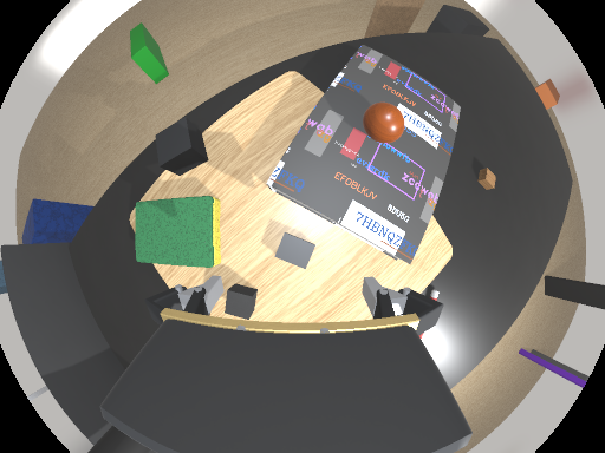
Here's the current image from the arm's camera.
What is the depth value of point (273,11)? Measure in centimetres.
88.9 centimetres
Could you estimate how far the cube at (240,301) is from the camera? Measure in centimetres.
17.9 centimetres
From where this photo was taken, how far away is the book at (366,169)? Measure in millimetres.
178 millimetres
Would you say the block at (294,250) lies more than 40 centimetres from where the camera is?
No
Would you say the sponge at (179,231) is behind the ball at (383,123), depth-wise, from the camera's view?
Yes
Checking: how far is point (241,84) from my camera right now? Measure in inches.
8.3 inches
